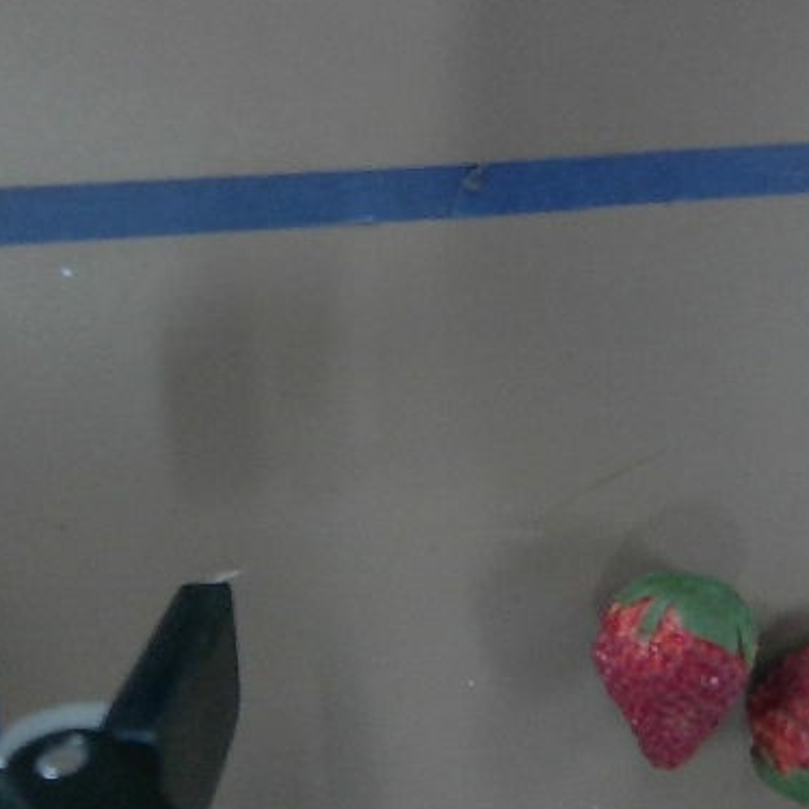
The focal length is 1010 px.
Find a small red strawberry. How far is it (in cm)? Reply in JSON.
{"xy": [680, 641], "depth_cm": 19.6}
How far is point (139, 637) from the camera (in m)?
0.20
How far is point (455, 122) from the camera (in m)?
0.18
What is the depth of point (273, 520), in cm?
19.6
